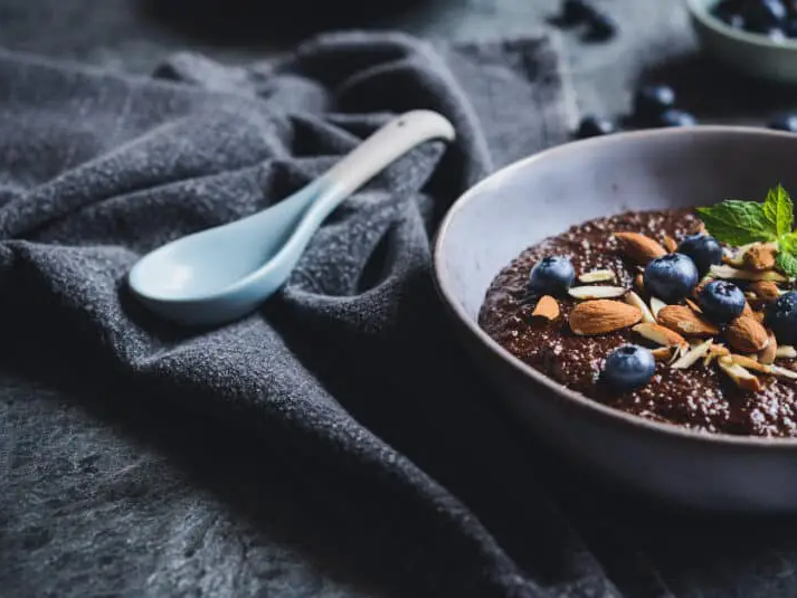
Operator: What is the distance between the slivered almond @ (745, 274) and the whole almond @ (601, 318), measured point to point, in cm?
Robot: I'd say 4.6cm.
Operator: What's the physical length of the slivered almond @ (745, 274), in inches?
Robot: I'd guess 0.8in.
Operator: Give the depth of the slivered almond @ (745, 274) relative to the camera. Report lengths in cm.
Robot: Depth: 43.9cm.
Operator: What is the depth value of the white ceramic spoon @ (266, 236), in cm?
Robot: Estimated at 48.4cm.
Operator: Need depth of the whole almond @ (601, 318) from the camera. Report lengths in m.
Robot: I'd estimate 0.418m.
